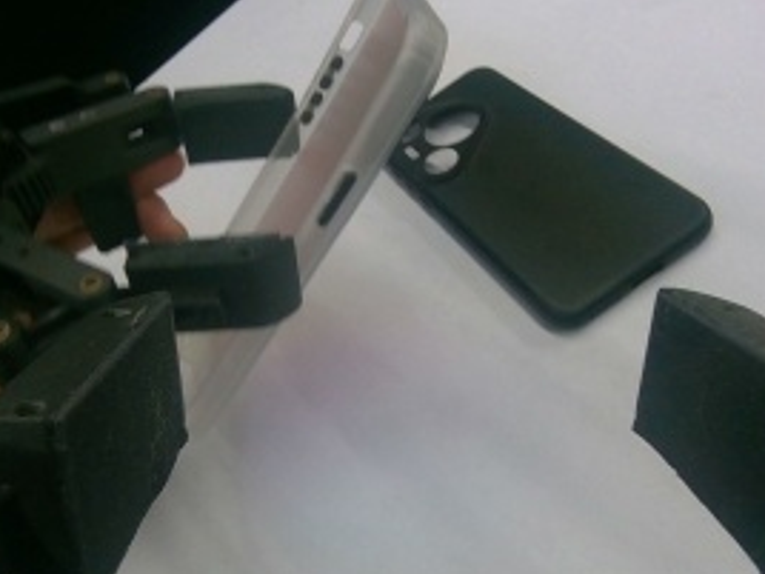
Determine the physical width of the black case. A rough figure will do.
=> 8 cm.
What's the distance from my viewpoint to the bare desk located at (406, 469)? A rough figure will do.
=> 24 cm.
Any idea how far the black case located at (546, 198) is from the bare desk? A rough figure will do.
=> 13 cm.
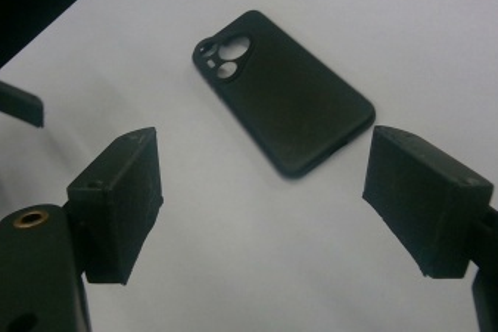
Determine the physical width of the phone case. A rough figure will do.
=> 8 cm.
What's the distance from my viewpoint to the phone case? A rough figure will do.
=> 24 cm.
